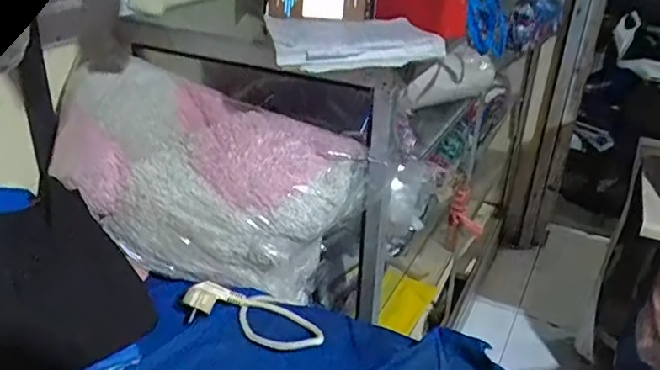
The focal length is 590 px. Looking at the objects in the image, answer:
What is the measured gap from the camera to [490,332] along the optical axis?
206.5cm

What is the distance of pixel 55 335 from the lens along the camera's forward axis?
22.99 inches

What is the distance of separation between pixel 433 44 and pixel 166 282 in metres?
0.45

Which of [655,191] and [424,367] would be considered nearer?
[424,367]

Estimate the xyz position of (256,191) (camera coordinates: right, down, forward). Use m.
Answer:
(-0.087, 0.007, 0.691)

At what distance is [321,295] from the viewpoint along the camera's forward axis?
92.9 cm

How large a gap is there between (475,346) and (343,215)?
22.2 centimetres

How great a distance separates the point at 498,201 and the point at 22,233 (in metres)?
2.04

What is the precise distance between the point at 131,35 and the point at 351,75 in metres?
0.38

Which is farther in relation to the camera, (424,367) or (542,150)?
(542,150)

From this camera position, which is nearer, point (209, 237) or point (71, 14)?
point (209, 237)

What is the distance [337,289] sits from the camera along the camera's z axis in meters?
0.96

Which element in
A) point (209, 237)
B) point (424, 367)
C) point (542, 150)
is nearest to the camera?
point (424, 367)

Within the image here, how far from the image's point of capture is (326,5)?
917 mm

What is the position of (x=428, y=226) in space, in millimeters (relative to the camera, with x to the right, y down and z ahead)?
(279, 117, 1652)

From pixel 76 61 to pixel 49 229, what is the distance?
11.46 inches

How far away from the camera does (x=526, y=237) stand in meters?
2.56

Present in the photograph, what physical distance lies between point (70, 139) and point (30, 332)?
0.28 meters

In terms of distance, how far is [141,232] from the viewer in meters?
0.73

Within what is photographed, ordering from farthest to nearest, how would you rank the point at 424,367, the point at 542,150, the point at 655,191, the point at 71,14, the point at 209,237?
the point at 542,150
the point at 655,191
the point at 71,14
the point at 209,237
the point at 424,367

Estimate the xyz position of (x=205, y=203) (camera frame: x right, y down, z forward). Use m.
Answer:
(-0.148, 0.022, 0.701)

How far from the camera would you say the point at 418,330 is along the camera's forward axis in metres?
1.75

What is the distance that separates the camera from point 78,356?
590 millimetres
